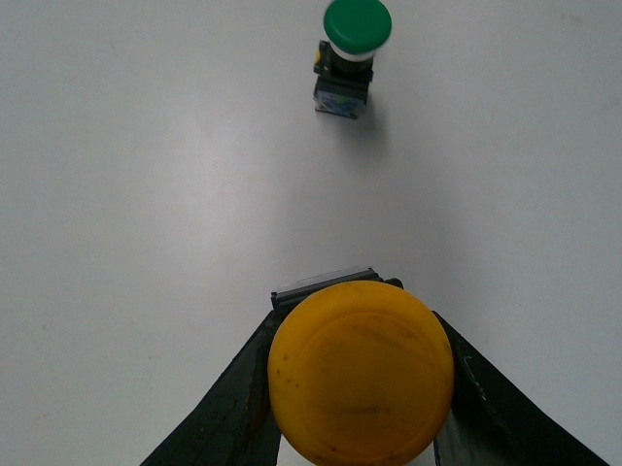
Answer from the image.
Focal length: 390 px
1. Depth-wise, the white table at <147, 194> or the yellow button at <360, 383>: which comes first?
the yellow button
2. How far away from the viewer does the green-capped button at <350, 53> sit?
21.0 cm
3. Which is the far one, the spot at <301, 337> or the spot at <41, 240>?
the spot at <41, 240>
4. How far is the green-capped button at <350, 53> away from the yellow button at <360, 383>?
18.8 cm
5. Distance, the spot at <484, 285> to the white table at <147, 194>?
23.6 cm
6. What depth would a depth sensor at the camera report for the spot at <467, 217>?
27.2 cm
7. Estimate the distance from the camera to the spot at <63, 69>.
27.2 cm
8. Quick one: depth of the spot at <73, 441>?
22.4 cm
